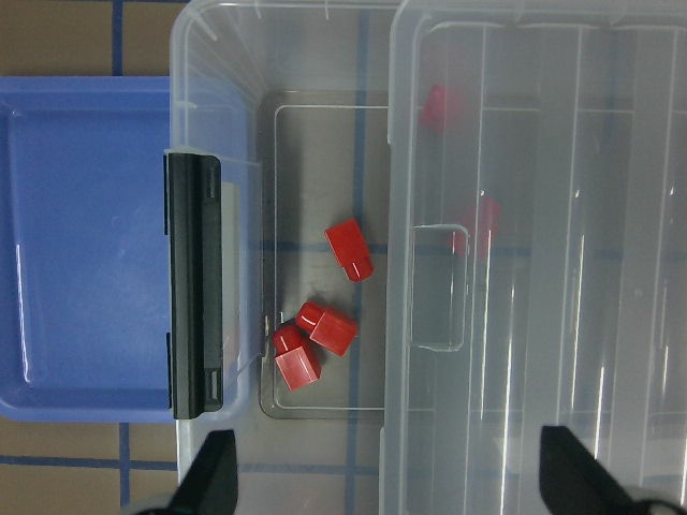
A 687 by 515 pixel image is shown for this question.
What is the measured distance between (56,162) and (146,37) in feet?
0.493

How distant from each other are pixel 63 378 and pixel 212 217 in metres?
0.308

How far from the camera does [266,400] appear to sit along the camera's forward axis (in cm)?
50.6

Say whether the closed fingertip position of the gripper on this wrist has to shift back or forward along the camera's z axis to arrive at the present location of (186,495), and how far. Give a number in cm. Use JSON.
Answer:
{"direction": "back", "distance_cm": 4.9}

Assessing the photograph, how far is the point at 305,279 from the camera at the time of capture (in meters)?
0.495

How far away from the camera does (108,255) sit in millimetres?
494

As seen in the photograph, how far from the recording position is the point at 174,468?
520mm

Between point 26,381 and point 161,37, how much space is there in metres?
0.370

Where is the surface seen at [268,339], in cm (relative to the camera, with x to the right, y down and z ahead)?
(-7.8, 8.1, 50.1)

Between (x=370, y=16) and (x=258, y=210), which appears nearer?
(x=370, y=16)

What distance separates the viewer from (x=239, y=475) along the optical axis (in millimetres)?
515

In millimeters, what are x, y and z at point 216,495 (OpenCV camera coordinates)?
(-32, 59, 124)

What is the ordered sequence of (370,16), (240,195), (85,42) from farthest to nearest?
(85,42) → (240,195) → (370,16)

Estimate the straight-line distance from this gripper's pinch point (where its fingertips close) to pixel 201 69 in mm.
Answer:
275

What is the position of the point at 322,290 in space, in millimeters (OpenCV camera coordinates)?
(-24, 31, 496)

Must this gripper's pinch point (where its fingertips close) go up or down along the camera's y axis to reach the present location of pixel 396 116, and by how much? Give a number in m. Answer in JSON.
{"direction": "up", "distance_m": 0.127}

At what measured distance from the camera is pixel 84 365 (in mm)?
505

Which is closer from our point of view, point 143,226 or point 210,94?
point 210,94

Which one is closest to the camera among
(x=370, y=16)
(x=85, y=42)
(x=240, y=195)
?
(x=370, y=16)

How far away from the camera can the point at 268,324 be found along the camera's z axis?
49.9 cm

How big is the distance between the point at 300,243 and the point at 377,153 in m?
0.115

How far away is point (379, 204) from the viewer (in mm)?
488

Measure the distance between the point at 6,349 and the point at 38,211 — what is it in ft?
0.458

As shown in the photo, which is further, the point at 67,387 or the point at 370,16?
the point at 67,387

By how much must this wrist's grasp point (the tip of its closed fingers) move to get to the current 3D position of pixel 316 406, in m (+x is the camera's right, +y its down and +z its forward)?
(-0.043, 0.092, 0.347)

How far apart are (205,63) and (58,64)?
231 millimetres

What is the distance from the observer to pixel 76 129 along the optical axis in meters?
0.482
